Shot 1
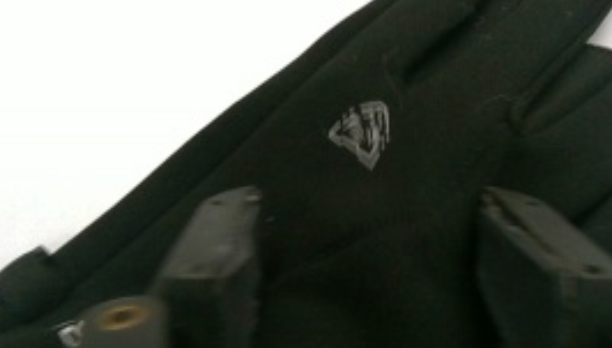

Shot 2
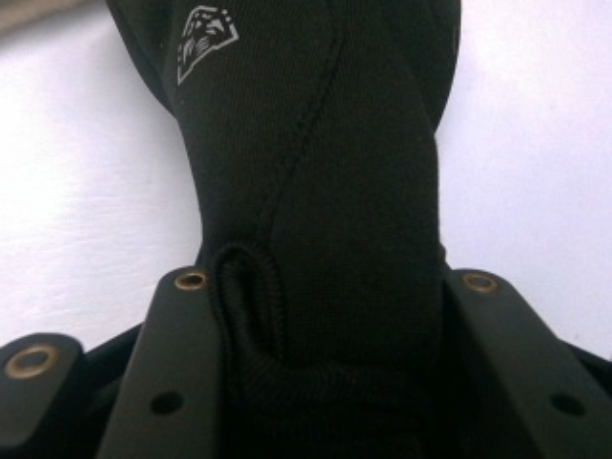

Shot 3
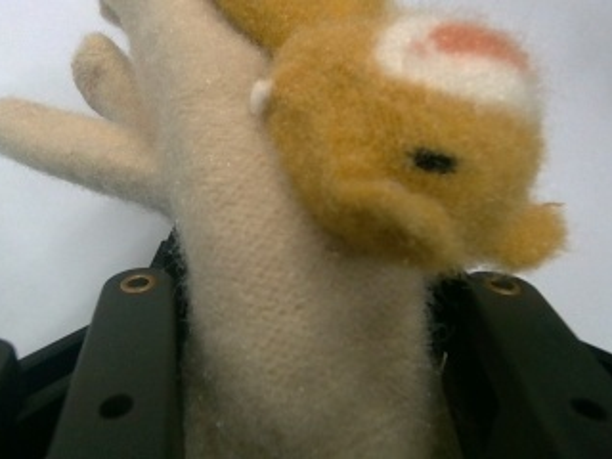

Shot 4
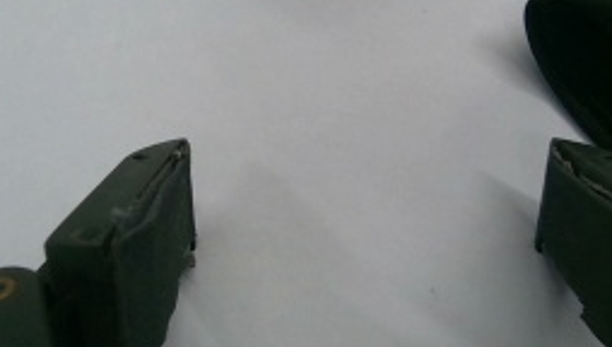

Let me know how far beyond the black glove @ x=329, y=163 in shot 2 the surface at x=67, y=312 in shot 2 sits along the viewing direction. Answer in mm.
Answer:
About 40 millimeters further away.
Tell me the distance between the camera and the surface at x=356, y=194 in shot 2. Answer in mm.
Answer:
Approximately 72 millimeters.
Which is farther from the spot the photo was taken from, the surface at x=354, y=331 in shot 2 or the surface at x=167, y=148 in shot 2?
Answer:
It's the surface at x=167, y=148 in shot 2.
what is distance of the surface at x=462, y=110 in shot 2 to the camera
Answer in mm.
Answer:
Depth: 139 millimeters.
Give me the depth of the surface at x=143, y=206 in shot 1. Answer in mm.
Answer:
It's about 102 millimeters away.
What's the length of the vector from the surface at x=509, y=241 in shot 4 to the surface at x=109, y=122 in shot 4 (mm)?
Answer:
Roughly 93 millimeters in a straight line.
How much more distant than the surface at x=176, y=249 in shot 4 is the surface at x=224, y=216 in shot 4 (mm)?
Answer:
The surface at x=224, y=216 in shot 4 is farther by 27 millimeters.
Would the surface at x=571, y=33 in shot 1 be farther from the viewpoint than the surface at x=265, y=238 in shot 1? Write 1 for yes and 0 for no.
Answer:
1
